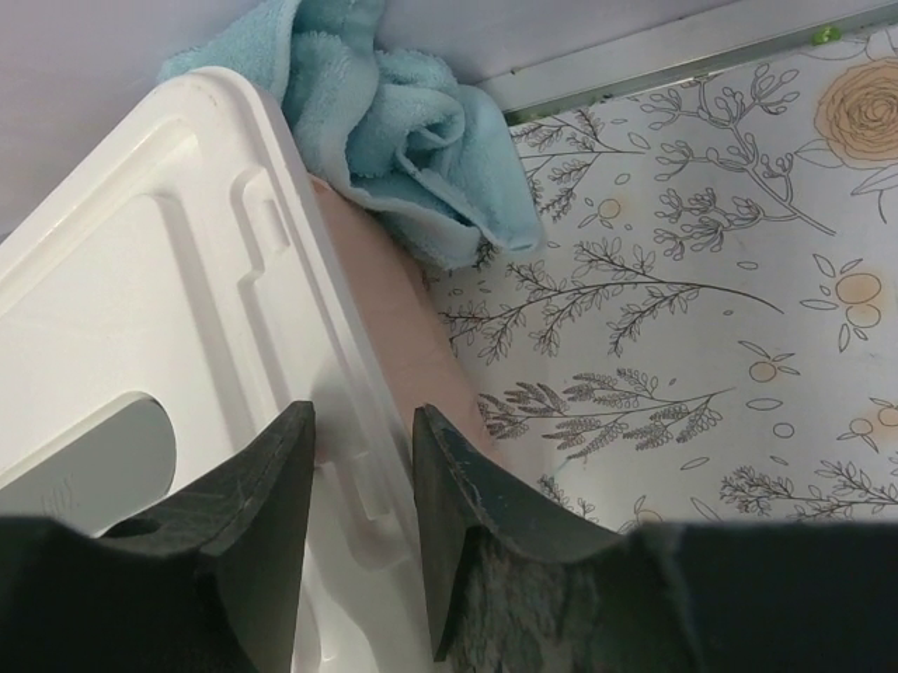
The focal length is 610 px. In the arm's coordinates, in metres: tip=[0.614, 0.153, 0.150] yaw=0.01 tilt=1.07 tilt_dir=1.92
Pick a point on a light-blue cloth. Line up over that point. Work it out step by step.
Light-blue cloth: at (401, 139)
Going straight down, the gripper lands at: (361, 417)
Error right in the image ≈ -0.046 m, after correcting for the viewing angle (in raw pixels, the point is right of the landing spot)
Error up in the image ≈ 0.124 m
Image right, in the arm's axes = (cos(yaw), sin(yaw)) = (cos(0.01), sin(0.01)) = (1.000, 0.010)
Image up, in the arm's axes = (-sin(yaw), cos(yaw)) = (-0.010, 1.000)
Move = error right × image right + error up × image up = -0.046 × (1.000, 0.010) + 0.124 × (-0.010, 1.000) = (-0.047, 0.124) m
Target = tip + move = (0.614, 0.153) + (-0.047, 0.124) = (0.567, 0.277) m
Length of the move = √((-0.047)² + 0.124²) = 0.133 m
Lined up already (within 0.02 m)? 0.133 ≥ 0.02, so no
